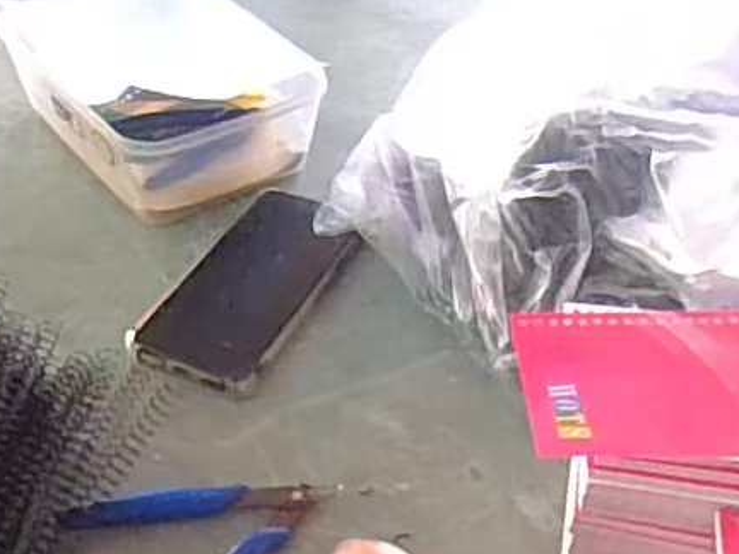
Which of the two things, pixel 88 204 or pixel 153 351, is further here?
pixel 88 204

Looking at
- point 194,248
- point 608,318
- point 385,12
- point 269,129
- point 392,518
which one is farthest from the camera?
point 385,12

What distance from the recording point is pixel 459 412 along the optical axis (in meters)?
0.557

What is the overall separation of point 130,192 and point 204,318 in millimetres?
147

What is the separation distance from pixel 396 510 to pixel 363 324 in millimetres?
132

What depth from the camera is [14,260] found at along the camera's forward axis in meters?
0.636

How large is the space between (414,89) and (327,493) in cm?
30.7

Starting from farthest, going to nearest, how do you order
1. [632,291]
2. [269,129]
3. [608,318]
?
[269,129] → [632,291] → [608,318]

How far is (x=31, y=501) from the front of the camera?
459mm

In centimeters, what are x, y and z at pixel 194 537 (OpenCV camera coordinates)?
(-8.4, 12.5, 47.9)

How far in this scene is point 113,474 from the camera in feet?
1.600

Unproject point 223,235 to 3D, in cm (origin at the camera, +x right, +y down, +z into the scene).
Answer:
(-9.6, -2.8, 66.4)

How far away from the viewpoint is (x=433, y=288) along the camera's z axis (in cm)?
61.6

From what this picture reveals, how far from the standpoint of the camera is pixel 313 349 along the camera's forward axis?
0.584m

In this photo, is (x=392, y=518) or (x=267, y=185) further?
(x=267, y=185)

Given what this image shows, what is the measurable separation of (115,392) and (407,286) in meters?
0.193

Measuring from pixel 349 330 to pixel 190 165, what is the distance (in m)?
0.179

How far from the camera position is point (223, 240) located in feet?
2.152

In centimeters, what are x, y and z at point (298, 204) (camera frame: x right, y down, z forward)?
(-4.8, -4.9, 68.3)

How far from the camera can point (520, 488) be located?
51.5 cm

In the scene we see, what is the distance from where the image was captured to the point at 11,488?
1.486ft

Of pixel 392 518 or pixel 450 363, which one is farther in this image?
pixel 450 363

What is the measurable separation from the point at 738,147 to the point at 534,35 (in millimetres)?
224
